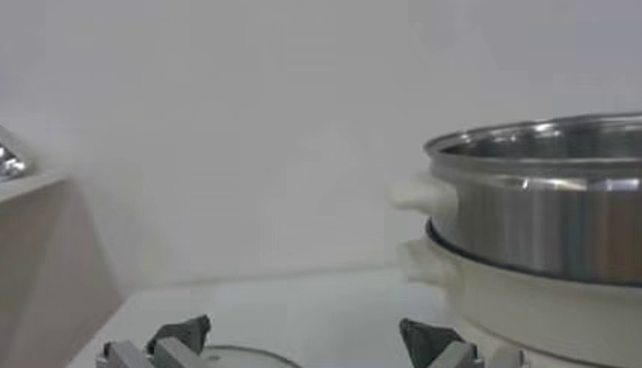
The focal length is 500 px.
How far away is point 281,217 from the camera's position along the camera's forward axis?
763 millimetres

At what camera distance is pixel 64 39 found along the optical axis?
0.745 meters

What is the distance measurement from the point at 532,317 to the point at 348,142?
0.455 metres

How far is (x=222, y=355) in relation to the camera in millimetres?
533

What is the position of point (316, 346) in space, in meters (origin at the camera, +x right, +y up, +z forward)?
(-0.006, -0.177, 0.536)

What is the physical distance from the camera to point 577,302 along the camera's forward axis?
0.988 feet

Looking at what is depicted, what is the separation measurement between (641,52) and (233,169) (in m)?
0.589

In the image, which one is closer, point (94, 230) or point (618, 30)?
point (618, 30)

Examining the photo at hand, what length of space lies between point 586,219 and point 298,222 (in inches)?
20.02

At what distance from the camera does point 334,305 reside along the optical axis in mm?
630

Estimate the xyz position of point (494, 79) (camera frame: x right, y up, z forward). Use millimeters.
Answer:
(242, 146, 726)

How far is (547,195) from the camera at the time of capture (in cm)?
30.3

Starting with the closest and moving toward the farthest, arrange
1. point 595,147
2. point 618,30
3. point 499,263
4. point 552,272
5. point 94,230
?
point 552,272 < point 499,263 < point 595,147 < point 618,30 < point 94,230

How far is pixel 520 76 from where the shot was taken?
72.4cm

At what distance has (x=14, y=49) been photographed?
750 millimetres

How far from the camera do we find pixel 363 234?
0.760 m

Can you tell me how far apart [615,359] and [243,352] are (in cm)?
36.0

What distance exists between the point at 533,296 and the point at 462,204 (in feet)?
0.248

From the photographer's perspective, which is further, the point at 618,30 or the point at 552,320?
the point at 618,30

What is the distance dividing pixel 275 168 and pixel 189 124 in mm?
147

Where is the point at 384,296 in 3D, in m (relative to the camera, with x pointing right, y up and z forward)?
(0.081, -0.145, 0.642)

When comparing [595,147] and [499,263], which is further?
[595,147]

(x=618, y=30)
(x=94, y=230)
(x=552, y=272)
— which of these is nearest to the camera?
(x=552, y=272)
